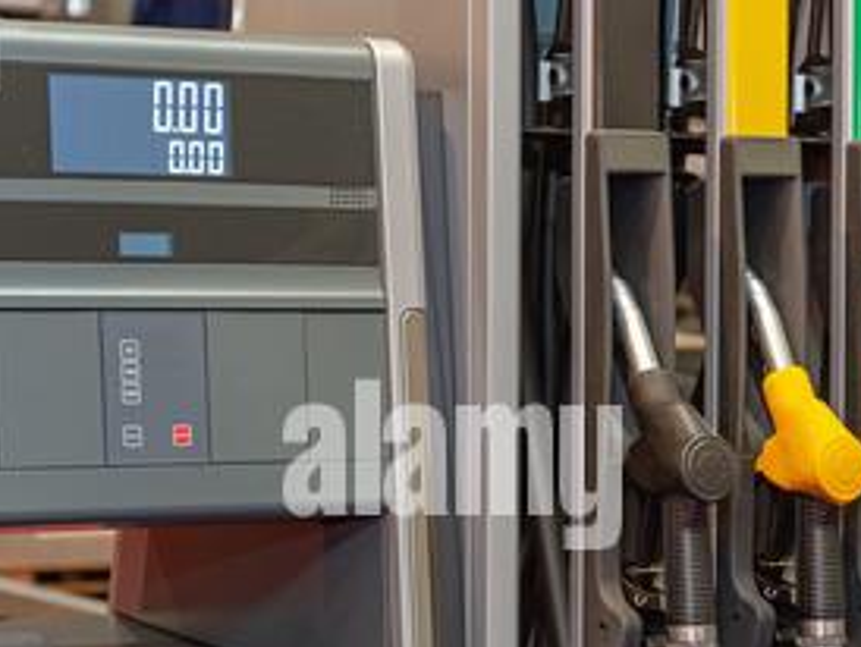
true width of the black plastic nozzle cover - 8 centimeters.
the black plastic nozzle cover depth estimate - 268 centimeters.
range to the yellow fuel nozzle located at (802, 422) - 272 centimeters.
